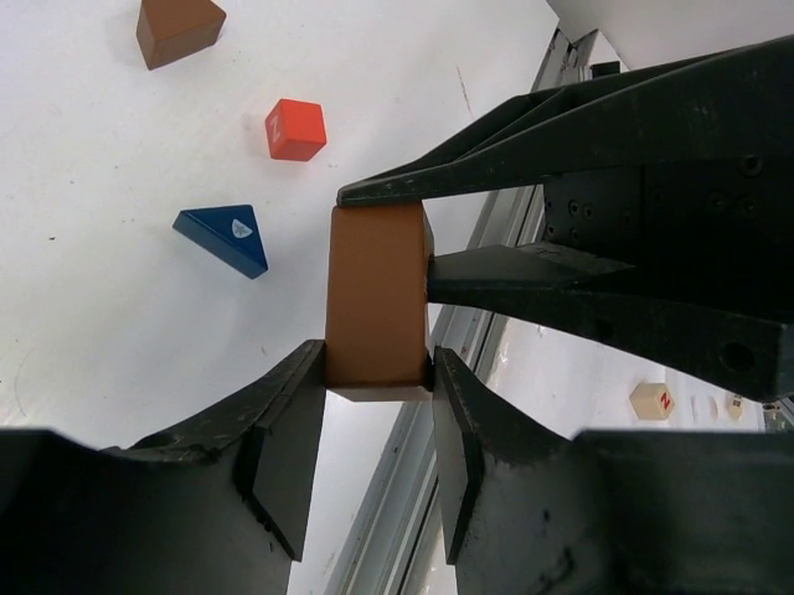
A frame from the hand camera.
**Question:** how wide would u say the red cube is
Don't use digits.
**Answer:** four centimetres

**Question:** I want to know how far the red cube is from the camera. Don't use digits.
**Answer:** thirty-one centimetres

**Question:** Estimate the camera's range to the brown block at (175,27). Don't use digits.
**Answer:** twenty-eight centimetres

